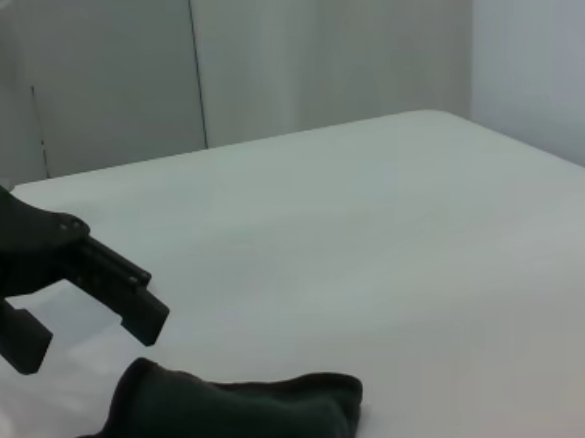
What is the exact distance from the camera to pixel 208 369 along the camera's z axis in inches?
19.64

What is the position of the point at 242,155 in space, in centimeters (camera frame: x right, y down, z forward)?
(-4.2, -5.4, 81.7)

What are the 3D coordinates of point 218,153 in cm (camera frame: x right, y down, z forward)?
(-6.3, -5.6, 82.8)

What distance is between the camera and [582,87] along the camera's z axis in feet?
2.602

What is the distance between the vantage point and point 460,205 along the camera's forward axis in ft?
2.257

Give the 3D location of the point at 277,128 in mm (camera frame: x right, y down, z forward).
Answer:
(-23, -148, 1577)

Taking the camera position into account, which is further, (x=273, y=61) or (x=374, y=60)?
(x=273, y=61)

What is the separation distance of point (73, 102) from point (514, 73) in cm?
110.9

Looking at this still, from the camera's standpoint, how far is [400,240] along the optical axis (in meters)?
0.637

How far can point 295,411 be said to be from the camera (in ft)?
1.321

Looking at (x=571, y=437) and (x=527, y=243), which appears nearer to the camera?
(x=571, y=437)

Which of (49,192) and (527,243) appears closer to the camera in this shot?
(527,243)

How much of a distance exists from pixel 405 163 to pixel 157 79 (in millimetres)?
1125

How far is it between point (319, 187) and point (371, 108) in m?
0.569

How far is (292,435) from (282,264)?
22.2 cm

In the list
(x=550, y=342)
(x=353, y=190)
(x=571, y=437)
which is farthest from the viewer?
(x=353, y=190)

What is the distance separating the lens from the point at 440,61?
1.119 meters

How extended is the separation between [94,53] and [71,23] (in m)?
0.070

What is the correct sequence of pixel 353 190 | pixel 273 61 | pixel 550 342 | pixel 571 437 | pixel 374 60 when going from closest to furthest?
pixel 571 437, pixel 550 342, pixel 353 190, pixel 374 60, pixel 273 61

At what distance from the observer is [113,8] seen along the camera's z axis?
1.749 metres

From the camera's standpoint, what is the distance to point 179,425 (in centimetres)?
41.0

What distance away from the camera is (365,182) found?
0.739m

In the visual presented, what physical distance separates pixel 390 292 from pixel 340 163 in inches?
9.04
